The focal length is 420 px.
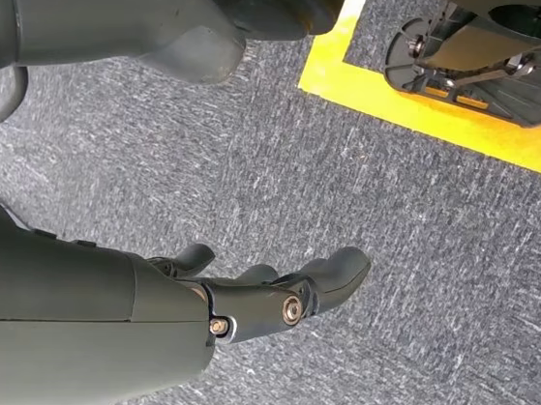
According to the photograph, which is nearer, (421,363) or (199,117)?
(421,363)

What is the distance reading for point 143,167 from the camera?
0.86m

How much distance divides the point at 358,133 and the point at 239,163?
0.712 ft

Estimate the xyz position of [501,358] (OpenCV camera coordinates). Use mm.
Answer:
(283, 191, 514)

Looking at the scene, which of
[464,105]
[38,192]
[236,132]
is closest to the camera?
[464,105]

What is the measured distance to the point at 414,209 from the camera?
1.868 ft

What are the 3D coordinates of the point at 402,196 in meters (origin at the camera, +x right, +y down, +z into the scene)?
(0.180, -0.008, 0.578)

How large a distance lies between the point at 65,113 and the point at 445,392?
3.244ft

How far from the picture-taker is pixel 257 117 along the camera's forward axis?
2.313 ft

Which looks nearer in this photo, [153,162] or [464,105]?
[464,105]

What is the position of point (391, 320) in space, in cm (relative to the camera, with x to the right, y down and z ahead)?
(16.9, 16.6, 58.7)

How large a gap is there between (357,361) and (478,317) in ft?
0.59

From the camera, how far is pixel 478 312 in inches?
20.77

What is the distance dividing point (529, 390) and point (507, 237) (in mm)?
183

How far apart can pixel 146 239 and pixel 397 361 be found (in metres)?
0.53

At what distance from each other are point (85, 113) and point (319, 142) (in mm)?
616

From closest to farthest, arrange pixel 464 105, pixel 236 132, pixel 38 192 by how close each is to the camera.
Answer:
1. pixel 464 105
2. pixel 236 132
3. pixel 38 192

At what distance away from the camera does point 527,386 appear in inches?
19.66

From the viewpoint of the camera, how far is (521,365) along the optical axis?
0.50 metres

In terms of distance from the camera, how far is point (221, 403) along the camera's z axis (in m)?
0.75

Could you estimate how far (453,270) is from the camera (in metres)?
0.54

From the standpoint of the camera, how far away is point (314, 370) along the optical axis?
651mm
